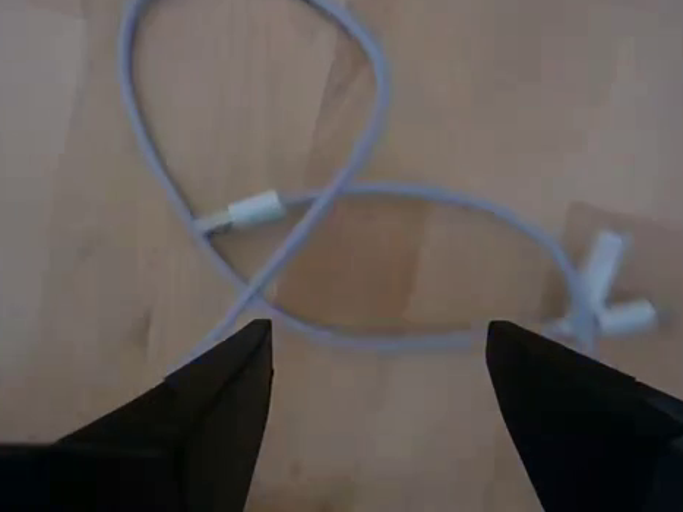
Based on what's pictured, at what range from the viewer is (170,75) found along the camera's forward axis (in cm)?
15.9

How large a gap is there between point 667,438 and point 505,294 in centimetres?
10.2

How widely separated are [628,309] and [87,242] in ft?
0.608

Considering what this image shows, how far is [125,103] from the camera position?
16.0 cm

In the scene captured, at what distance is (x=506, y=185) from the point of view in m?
0.155

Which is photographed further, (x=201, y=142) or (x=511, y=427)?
(x=201, y=142)

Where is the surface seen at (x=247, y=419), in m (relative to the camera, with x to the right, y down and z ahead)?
(-0.017, 0.029, 0.084)

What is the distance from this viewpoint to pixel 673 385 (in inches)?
6.20

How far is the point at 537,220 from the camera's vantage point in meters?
0.156

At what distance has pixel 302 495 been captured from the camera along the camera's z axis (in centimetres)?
16.8

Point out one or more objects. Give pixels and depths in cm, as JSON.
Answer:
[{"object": "USB", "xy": [256, 209], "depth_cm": 15.8}]

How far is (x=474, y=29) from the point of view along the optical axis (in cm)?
15.2

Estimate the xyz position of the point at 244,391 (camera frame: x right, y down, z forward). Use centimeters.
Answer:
(-1.7, 2.3, 8.1)

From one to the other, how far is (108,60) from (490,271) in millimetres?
147

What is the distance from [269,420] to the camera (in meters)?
0.167

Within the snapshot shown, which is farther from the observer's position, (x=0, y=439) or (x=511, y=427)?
(x=0, y=439)

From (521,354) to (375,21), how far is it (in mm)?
116

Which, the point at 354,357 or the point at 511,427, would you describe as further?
the point at 354,357
